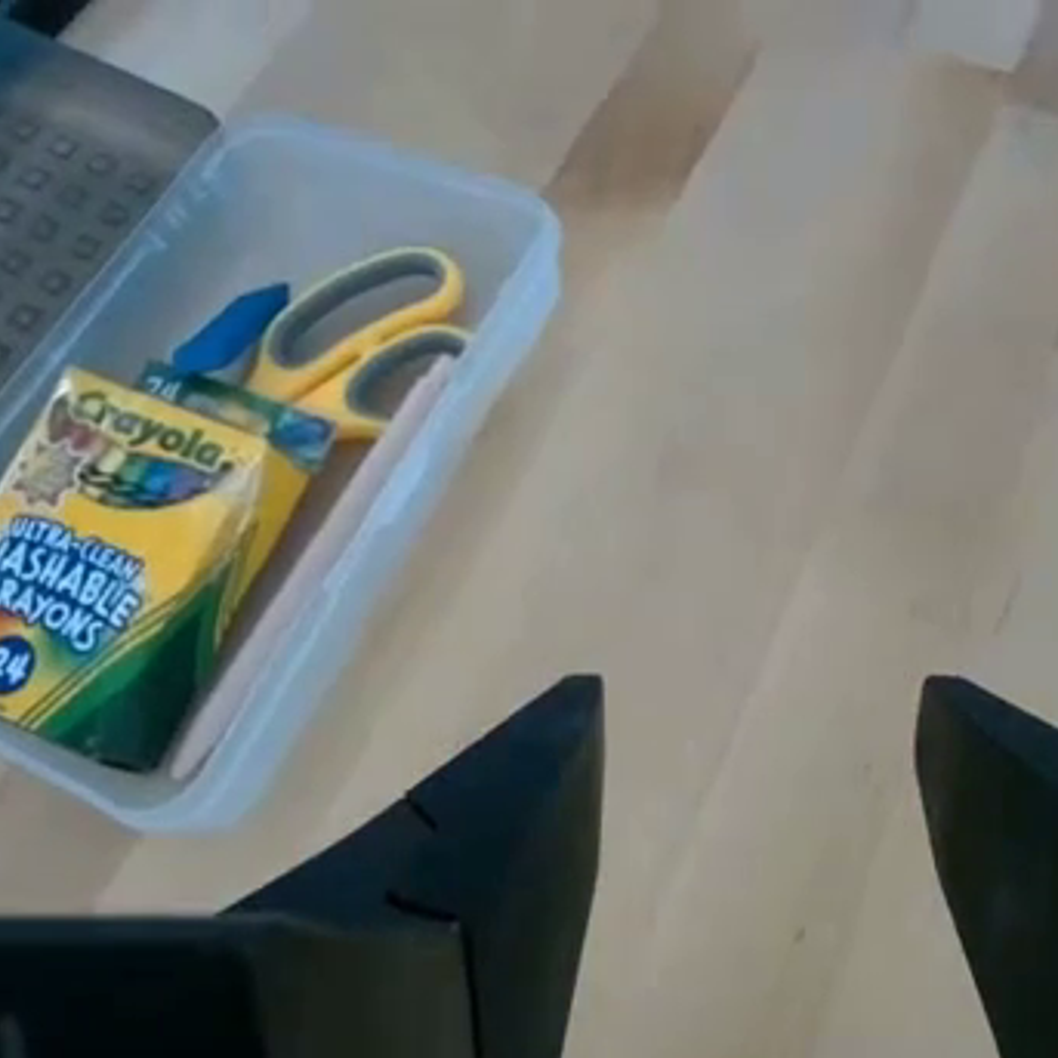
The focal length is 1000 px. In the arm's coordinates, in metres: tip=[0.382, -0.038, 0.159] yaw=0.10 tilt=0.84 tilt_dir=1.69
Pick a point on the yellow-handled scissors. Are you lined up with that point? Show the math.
Yellow-handled scissors: at (337, 384)
Where the gripper would land if it went straight down: (729, 948)
Error right in the image ≈ -0.121 m
Error up in the image ≈ 0.171 m
Image right, in the arm's axes = (cos(yaw), sin(yaw)) = (cos(0.10), sin(0.10)) = (0.995, 0.100)
Image up, in the arm's axes = (-sin(yaw), cos(yaw)) = (-0.100, 0.995)
Move = error right * image right + error up * image up = -0.121 * (0.995, 0.100) + 0.171 * (-0.100, 0.995) = (-0.137, 0.158) m
Goal = tip + move = (0.382, -0.038) + (-0.137, 0.158) = (0.245, 0.120) m
Distance to move = sqrt((-0.137)^2 + 0.158^2) = 0.209 m
Lined up (within 0.02 m)? 0.209 >= 0.02, so no
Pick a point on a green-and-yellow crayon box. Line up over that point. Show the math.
Green-and-yellow crayon box: at (140, 507)
Where the gripper would land if it went straight down: (729, 948)
Error right in the image ≈ -0.163 m
Error up in the image ≈ 0.113 m
Image right, in the arm's axes = (cos(yaw), sin(yaw)) = (cos(0.10), sin(0.10)) = (0.995, 0.100)
Image up, in the arm's axes = (-sin(yaw), cos(yaw)) = (-0.100, 0.995)
Move = error right * image right + error up * image up = -0.163 * (0.995, 0.100) + 0.113 * (-0.100, 0.995) = (-0.173, 0.096) m
Goal = tip + move = (0.382, -0.038) + (-0.173, 0.096) = (0.209, 0.058) m
Distance to move = sqrt((-0.173)^2 + 0.096^2) = 0.198 m
Lined up before the move (within 0.02 m)? 0.198 >= 0.02, so no
